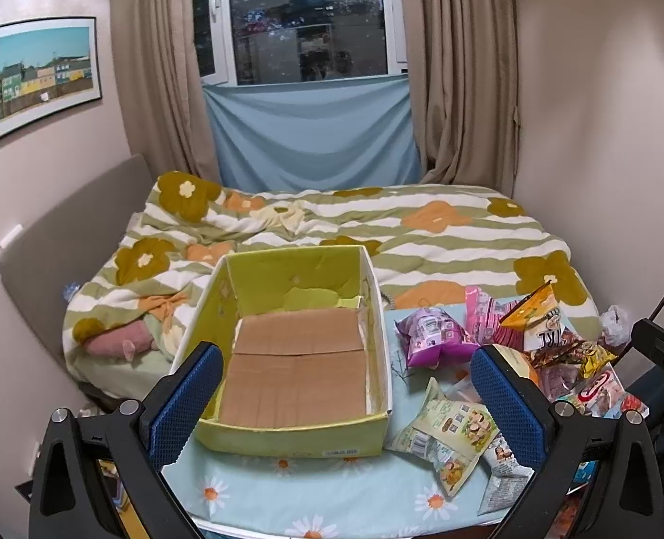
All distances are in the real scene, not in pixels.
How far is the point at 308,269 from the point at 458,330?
10.82 inches

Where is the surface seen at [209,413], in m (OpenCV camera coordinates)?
(-0.175, 0.203, 0.352)

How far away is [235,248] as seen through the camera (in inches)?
44.31

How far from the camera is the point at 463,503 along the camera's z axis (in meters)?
0.244

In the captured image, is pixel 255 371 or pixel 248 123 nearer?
pixel 255 371

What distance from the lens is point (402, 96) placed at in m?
1.386

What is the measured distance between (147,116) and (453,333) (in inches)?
71.41

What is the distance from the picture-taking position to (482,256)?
0.927 metres

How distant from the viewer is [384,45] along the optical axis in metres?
1.319

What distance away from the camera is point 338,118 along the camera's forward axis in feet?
4.827

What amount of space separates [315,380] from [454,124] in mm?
1440

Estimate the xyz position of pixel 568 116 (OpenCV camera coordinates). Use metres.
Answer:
(1.035, -0.680, 0.841)

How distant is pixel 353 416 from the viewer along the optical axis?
366 millimetres

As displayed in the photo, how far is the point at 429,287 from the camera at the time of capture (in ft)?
2.790

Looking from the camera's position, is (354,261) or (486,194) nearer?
(354,261)

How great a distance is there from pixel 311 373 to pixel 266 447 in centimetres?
16.2

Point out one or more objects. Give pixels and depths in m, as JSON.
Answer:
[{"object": "table", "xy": [331, 503], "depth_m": 0.273}]
